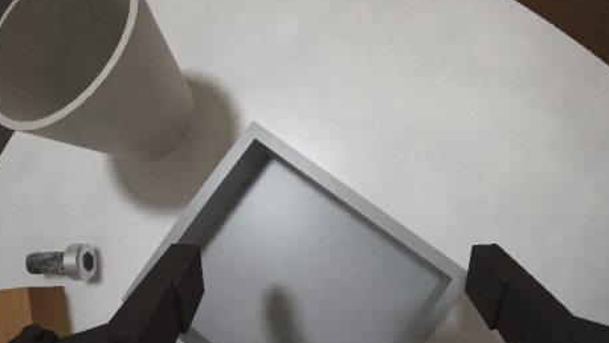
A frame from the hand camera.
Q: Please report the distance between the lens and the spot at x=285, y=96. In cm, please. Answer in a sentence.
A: From the lens, the spot at x=285, y=96 is about 20.3 cm away.
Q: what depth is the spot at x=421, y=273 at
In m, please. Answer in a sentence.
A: The spot at x=421, y=273 sits 0.175 m from the camera.
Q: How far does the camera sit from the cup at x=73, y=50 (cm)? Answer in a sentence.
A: The cup at x=73, y=50 appears at a camera distance of 17.0 cm.
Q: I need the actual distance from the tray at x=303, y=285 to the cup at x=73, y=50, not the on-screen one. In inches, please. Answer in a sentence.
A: The vector from the tray at x=303, y=285 to the cup at x=73, y=50 has a length of 6.0 in.
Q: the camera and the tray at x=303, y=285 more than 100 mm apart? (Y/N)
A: Y
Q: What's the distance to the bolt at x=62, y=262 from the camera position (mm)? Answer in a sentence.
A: From the lens, the bolt at x=62, y=262 is about 180 mm away.
